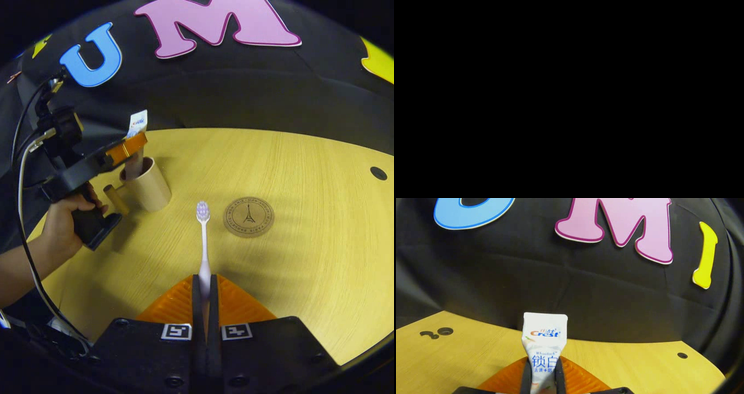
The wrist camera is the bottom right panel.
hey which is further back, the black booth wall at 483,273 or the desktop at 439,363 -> the black booth wall
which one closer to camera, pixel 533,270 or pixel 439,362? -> pixel 439,362
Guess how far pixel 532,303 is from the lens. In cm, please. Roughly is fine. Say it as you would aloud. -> thirty-seven centimetres
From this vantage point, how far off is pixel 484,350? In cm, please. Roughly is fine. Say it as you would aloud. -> twenty-seven centimetres
